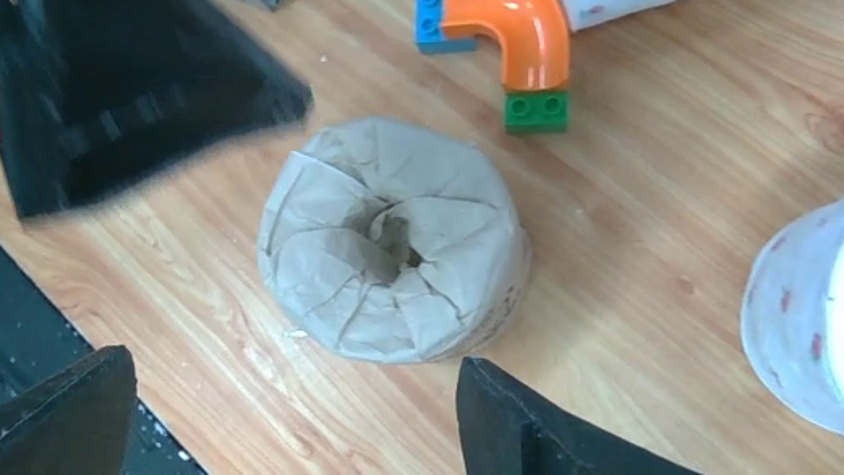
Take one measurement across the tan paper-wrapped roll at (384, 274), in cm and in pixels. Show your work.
True size ≈ 9.5 cm
Endpoints: (357, 358), (432, 132)
Apparent size = √((432 - 357)² + (358 - 132)²) = 238 px
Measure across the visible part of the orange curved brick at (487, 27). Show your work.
True size ≈ 6.2 cm
Endpoints: (441, 27), (567, 27)
Apparent size = 567 - 441 = 126 px
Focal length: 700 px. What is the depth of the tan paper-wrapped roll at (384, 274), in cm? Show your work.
Depth = focal length × true size / apparent size = 700 × 9.5 / 238 = 27.9 cm
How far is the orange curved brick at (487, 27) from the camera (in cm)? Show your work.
Depth = focal length × true size / apparent size = 700 × 6.2 / 126 = 34.4 cm
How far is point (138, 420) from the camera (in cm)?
44.5
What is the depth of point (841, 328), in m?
0.229
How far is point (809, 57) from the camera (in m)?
0.335
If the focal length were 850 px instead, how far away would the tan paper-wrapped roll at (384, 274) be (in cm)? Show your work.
Depth = focal length × true size / apparent size = 850 × 9.5 / 238 = 33.9 cm
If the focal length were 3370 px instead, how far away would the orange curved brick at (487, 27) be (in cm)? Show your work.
Depth = focal length × true size / apparent size = 3370 × 6.2 / 126 = 165.8 cm
